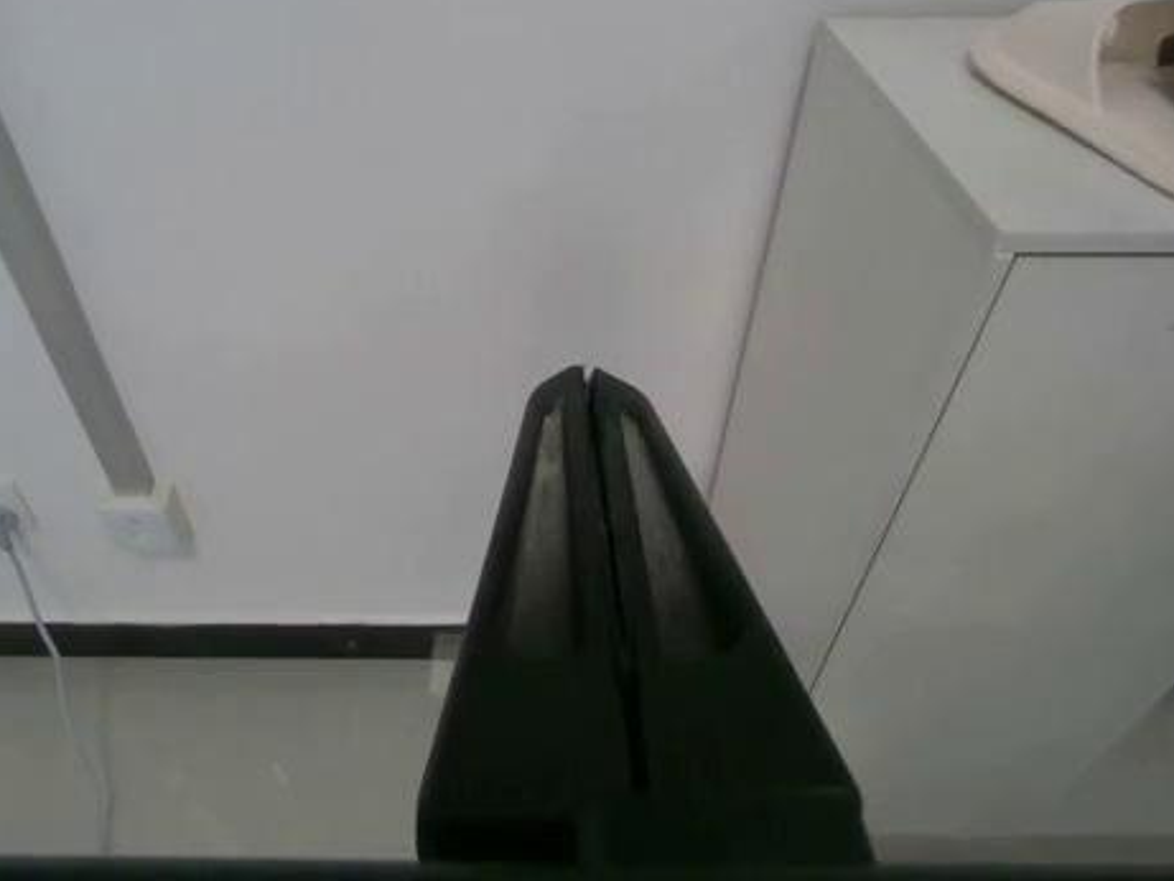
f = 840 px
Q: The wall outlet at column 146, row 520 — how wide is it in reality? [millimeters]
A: About 73 millimeters.
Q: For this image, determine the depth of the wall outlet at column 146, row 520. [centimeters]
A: About 77.5 centimeters.
